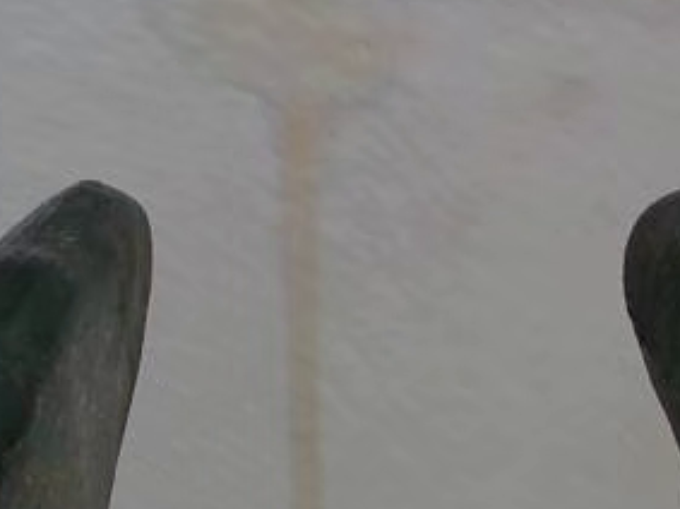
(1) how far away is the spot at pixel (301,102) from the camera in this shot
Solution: 23.6 centimeters.
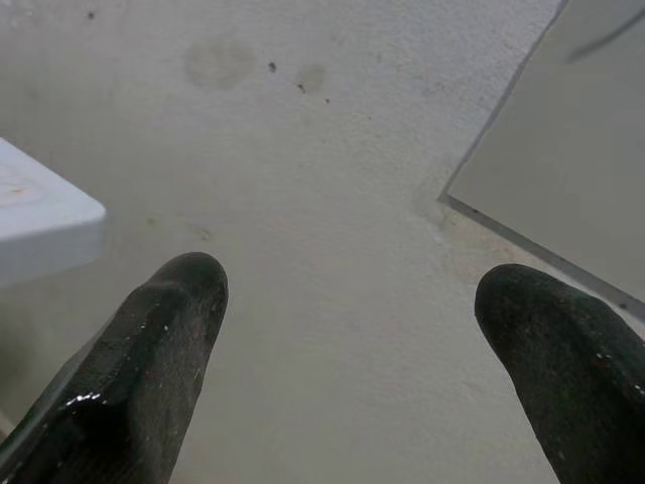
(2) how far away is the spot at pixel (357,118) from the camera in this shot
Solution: 35.1 centimeters.
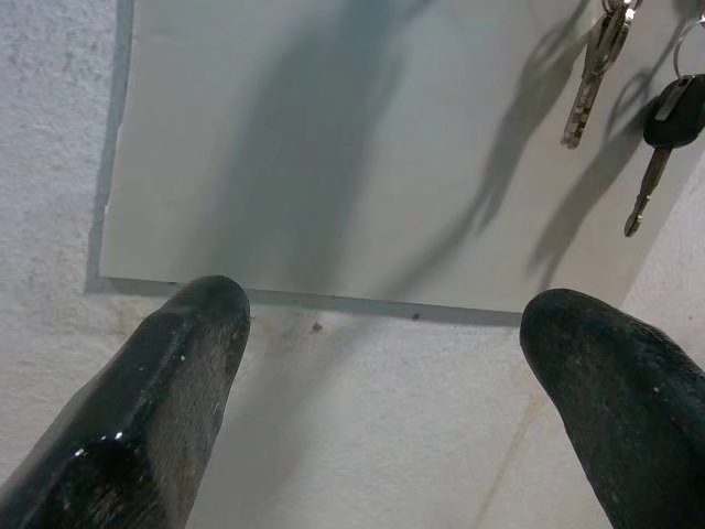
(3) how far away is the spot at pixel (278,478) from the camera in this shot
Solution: 25.3 centimeters.
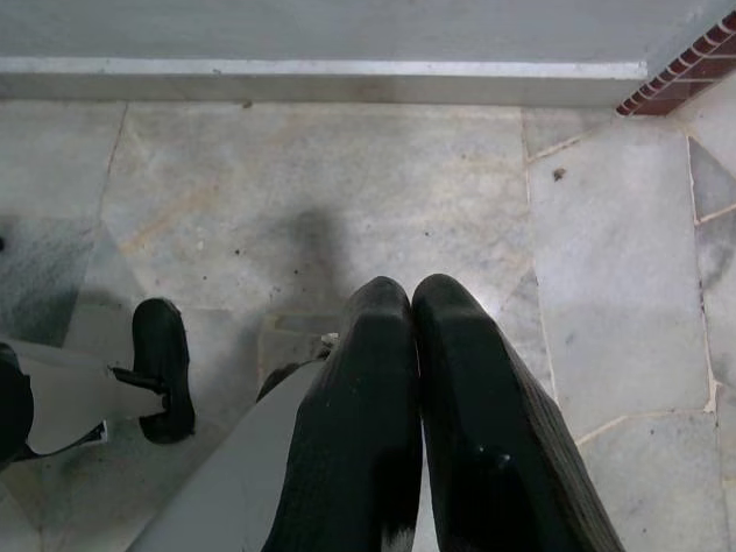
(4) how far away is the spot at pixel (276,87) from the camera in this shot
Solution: 62.7 centimeters.
